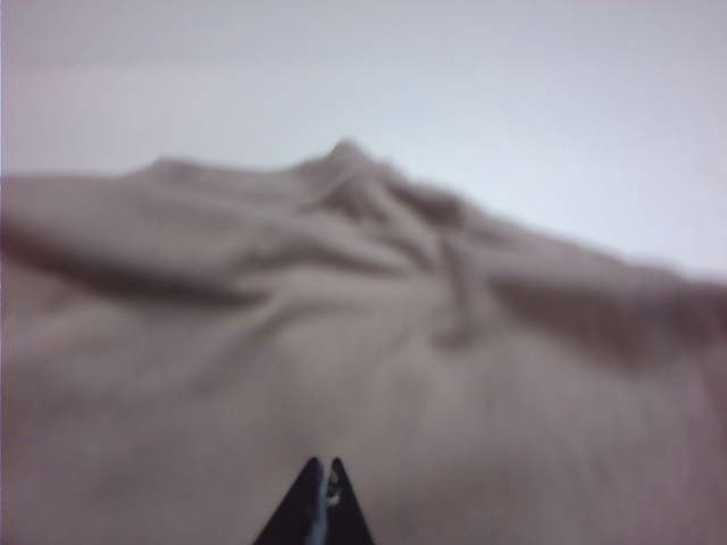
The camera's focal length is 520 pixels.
Q1. From the camera, how far is the spot at pixel <509, 502>? Give it in mm.
A1. 206

Q2. Give the 3D distance separating the spot at pixel <97, 421> and the spot at pixel <220, 421>. Give it in mm.
A2. 75

Q3. Which object lies further away from the lens, the spot at pixel <562, 312> or the spot at pixel <97, 421>?
A3. spot at pixel <97, 421>

Q4. Depth estimate for the spot at pixel <15, 231>, please. Give it in mm.
A4. 330

Q5. Quick check: how far is the spot at pixel <562, 312> from the spot at pixel <458, 388>? Give it in mm.
A5. 55

Q6. Would you say the spot at pixel <458, 388> lies more than 400 millimeters from where the camera is?
A6. No.

